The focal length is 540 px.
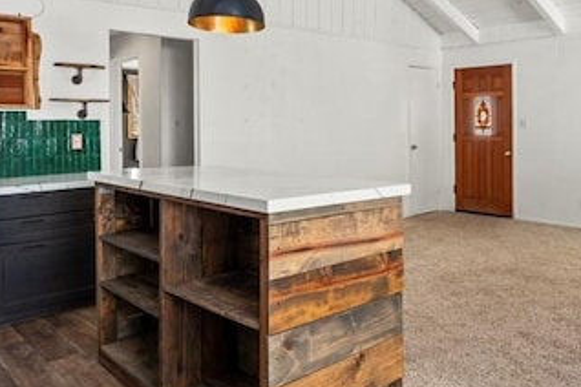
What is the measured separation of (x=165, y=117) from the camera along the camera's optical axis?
21.1 feet

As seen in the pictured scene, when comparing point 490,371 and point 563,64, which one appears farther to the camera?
point 563,64

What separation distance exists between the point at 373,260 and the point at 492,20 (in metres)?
5.40

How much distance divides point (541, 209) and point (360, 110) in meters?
2.60

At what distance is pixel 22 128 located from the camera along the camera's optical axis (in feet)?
14.9

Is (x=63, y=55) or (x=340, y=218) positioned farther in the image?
(x=63, y=55)

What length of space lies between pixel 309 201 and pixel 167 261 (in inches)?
33.5

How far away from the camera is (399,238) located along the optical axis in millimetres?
2346

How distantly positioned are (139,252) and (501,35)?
556 centimetres

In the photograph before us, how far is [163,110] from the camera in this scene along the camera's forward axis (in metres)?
6.42

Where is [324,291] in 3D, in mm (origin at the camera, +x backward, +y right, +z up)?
(-2143, 142, -363)

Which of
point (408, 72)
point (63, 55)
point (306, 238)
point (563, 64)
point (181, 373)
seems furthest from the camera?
point (408, 72)

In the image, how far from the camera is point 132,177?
113 inches

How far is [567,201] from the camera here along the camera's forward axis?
243 inches

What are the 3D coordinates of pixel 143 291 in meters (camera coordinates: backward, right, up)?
(-3.05, -0.72, -0.48)

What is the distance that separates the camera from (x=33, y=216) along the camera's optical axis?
13.3 feet

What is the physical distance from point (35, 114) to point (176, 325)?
267cm

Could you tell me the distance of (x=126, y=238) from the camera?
313cm

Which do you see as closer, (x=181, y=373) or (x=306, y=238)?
(x=306, y=238)

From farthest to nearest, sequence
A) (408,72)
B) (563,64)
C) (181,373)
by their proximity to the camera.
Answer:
(408,72) > (563,64) > (181,373)

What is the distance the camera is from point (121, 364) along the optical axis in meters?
3.07

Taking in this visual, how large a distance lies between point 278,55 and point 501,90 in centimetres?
303

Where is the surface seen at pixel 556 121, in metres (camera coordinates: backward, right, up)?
(-6.14, 3.24, 0.86)
